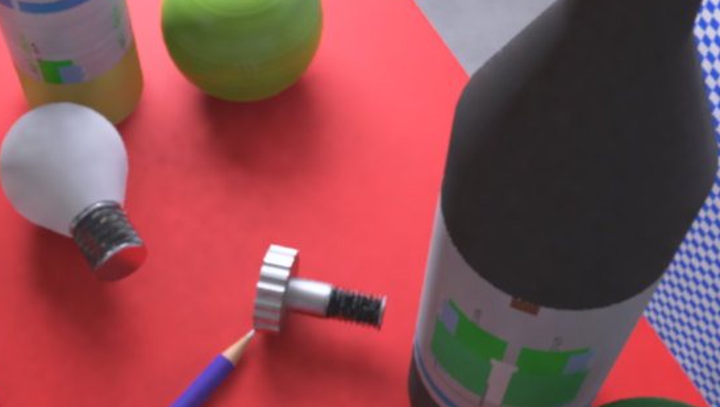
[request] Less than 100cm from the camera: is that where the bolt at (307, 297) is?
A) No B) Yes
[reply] B
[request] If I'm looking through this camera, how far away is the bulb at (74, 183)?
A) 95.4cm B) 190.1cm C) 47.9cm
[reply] C
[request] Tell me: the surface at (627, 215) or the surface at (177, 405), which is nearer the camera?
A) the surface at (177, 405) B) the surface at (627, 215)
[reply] B
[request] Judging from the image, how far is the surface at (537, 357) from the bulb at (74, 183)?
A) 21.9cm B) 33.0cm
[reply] A
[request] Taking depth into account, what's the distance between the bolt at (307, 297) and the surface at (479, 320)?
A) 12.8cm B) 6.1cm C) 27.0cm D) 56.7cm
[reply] A
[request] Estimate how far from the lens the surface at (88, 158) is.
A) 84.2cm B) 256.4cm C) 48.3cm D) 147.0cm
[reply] C
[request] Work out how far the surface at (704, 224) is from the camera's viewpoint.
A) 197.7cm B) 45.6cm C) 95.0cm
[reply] C
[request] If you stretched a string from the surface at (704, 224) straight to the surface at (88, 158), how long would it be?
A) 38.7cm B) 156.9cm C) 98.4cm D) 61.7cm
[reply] D
